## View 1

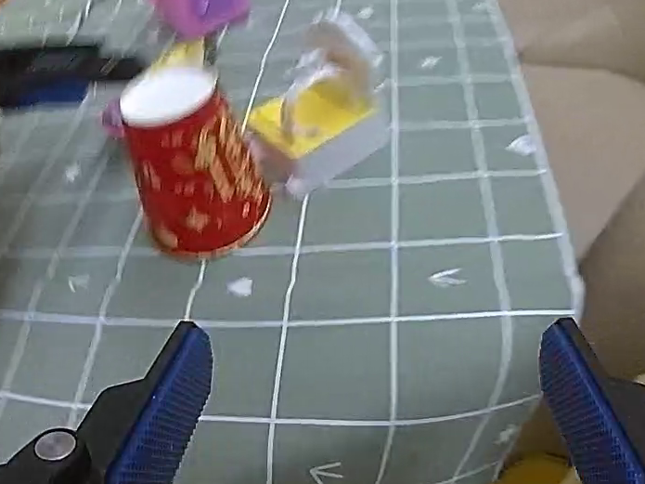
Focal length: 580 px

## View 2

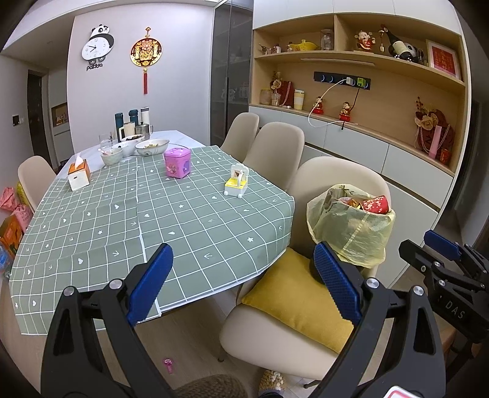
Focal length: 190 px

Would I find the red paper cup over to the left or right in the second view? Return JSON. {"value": "right"}
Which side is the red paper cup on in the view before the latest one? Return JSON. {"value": "left"}
